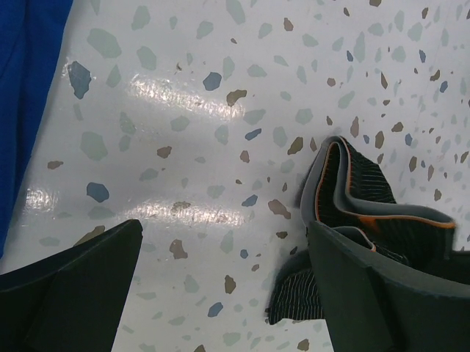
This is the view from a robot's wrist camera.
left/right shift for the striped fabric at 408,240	12.3 cm right
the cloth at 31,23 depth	14.7 cm
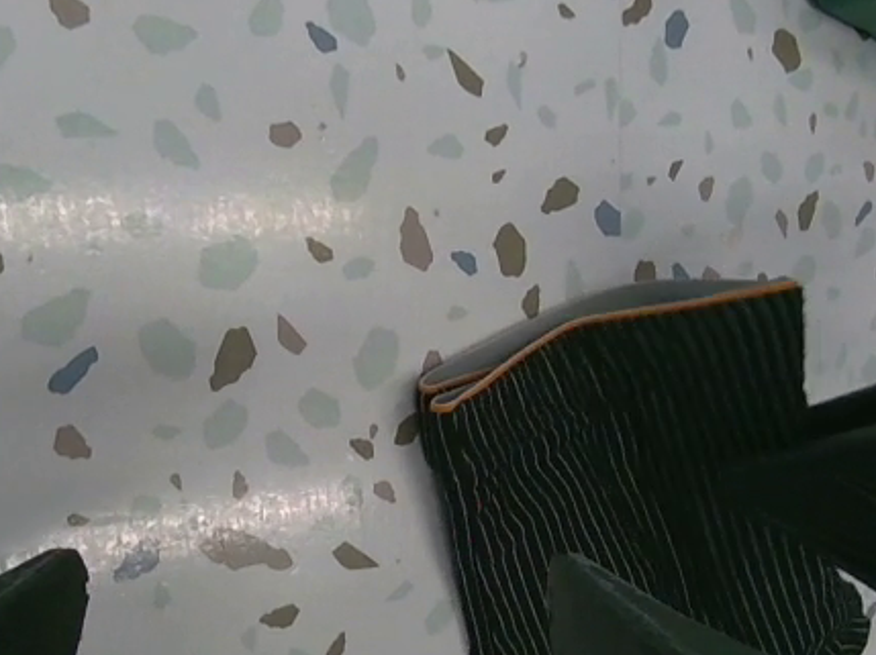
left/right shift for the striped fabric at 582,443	8.9 cm right
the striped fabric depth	28.5 cm
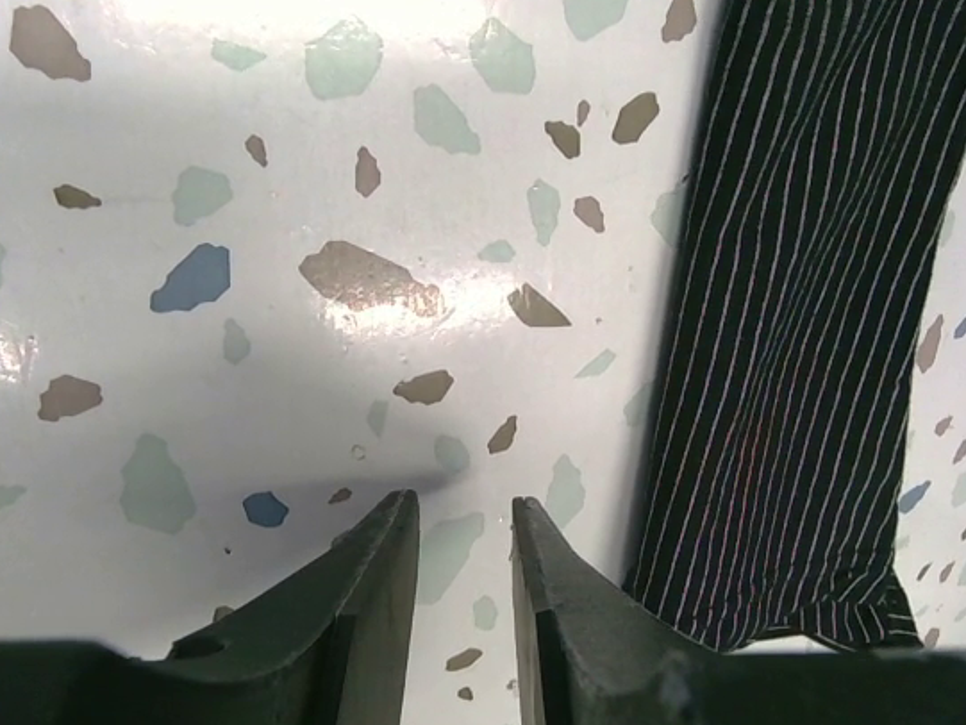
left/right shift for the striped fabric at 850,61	9.6 cm right
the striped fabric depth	17.2 cm
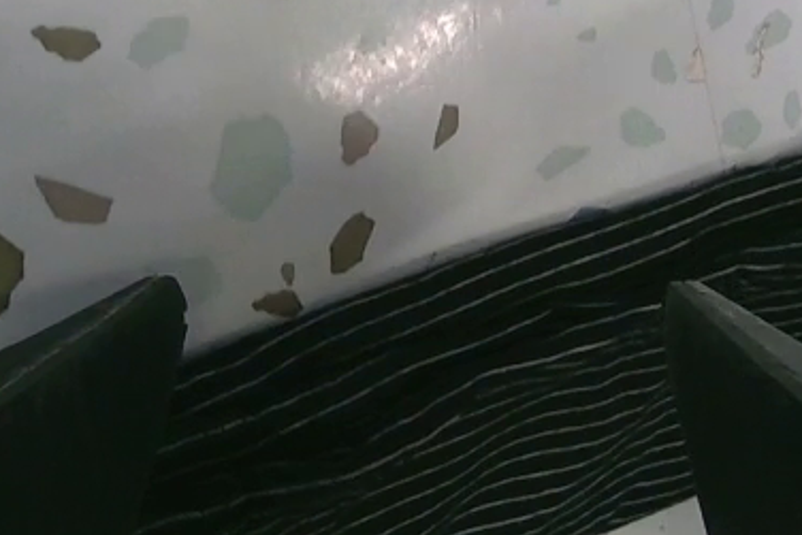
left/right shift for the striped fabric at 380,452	1.2 cm left
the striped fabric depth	18.7 cm
